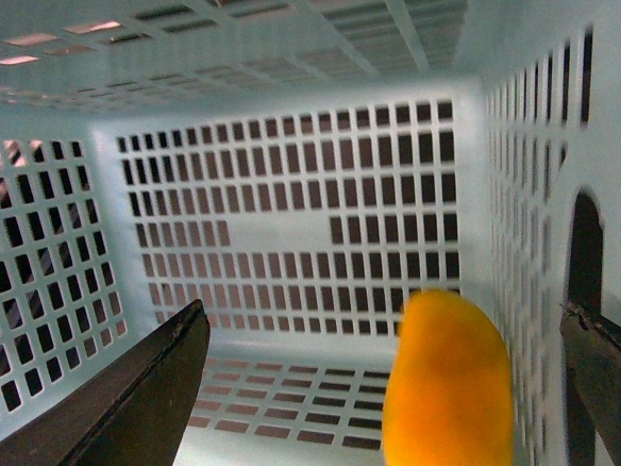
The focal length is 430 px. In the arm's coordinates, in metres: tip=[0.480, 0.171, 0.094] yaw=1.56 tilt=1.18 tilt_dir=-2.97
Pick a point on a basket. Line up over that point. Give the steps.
Basket: at (289, 142)
Spot straight below the gripper: (459, 411)
Offset right in the picture ≈ -0.091 m
Offset up in the picture ≈ 0.182 m
Picture right, in the arm's axes = (cos(yaw), sin(yaw)) = (cos(1.56), sin(1.56)) = (0.011, 1.000)
Picture up, in the arm's axes = (-sin(yaw), cos(yaw)) = (-1.000, 0.011)
Move = offset right × picture right + offset up × picture up = -0.091 × (0.011, 1.000) + 0.182 × (-1.000, 0.011) = (-0.183, -0.089) m
Goal = tip + move = (0.480, 0.171) + (-0.183, -0.089) = (0.297, 0.082) m
Length of the move = √((-0.183)² + (-0.089)²) = 0.203 m
Already lined up (within 0.02 m)? 0.203 ≥ 0.02, so no
